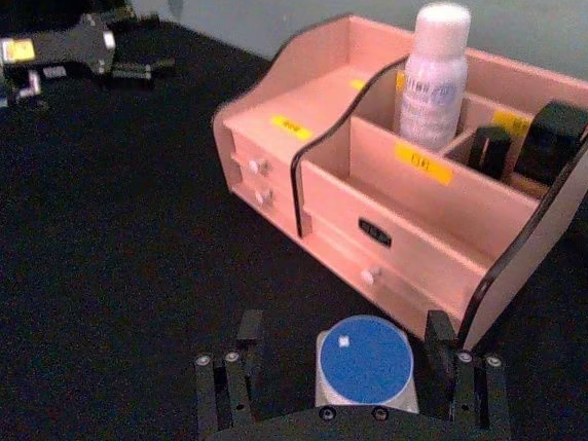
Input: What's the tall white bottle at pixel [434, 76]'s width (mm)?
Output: 43
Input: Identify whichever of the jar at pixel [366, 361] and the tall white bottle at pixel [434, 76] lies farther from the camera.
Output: tall white bottle
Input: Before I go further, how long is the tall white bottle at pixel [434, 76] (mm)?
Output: 100
